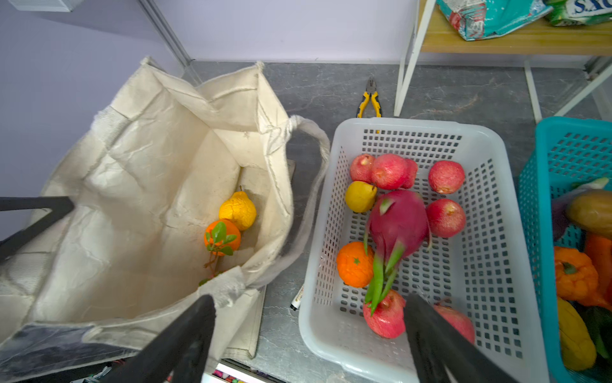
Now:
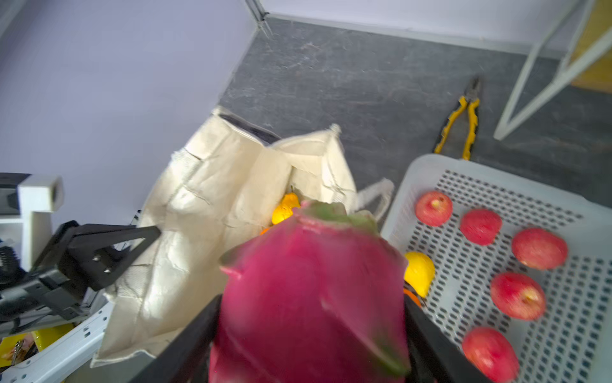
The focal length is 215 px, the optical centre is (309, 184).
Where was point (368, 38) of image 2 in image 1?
[286, 66]
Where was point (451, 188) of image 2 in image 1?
[373, 148]
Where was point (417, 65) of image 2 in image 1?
[328, 79]
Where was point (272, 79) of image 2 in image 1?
hidden
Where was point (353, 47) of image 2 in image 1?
[275, 73]
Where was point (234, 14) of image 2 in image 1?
[159, 57]
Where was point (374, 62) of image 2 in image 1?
[294, 81]
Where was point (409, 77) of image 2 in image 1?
[323, 87]
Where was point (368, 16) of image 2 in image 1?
[283, 51]
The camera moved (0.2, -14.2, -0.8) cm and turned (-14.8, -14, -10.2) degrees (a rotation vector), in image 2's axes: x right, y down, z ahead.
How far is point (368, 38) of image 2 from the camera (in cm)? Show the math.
In image 1: (286, 66)
Lens distortion: small, but non-square pixels can throw off triangulation
Depth ≈ 56.1 cm
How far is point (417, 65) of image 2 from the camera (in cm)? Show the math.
In image 1: (328, 79)
Lens distortion: small, but non-square pixels can throw off triangulation
Depth ≈ 49.8 cm
